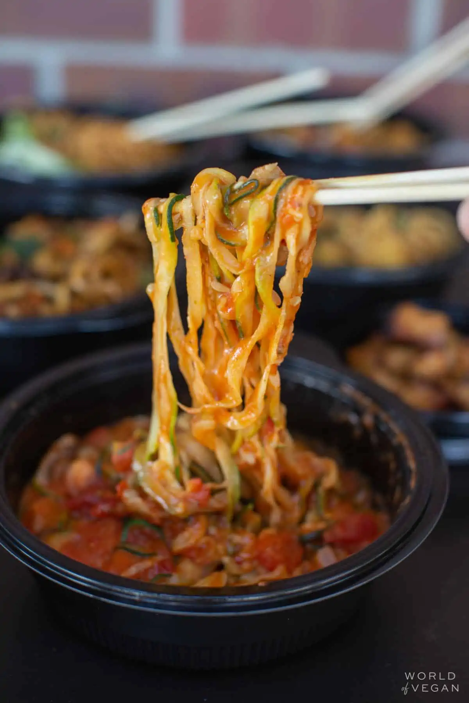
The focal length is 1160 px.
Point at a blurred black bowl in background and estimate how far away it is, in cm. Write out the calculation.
Pixel: (341, 161)
Opposite edges: (248, 157), (441, 138)
Span in pixels = sqrt((441 - 248)**2 + (157 - 138)**2) = 194 px
Physical span ~ 14.5 cm
Depth = focal length * physical span / span in pixels = 1160 * 14.5 / 194 = 86.7 cm
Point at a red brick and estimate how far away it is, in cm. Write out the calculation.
Pixel: (153, 84)
Opposite edges: (67, 84), (272, 77)
Span in pixels = sqrt((272 - 67)**2 + (84 - 77)**2) = 205 px
Physical span ~ 17.6 cm
Depth = focal length * physical span / span in pixels = 1160 * 17.6 / 205 = 99.6 cm
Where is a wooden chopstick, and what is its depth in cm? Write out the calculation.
Pixel: (276, 119)
Opposite edges: (163, 137), (363, 105)
Span in pixels = sqrt((363 - 163)**2 + (137 - 105)**2) = 203 px
Physical span ~ 15.5 cm
Depth = focal length * physical span / span in pixels = 1160 * 15.5 / 203 = 88.6 cm
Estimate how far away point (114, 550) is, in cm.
56.0
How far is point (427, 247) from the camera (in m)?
0.787
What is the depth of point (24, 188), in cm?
81.6
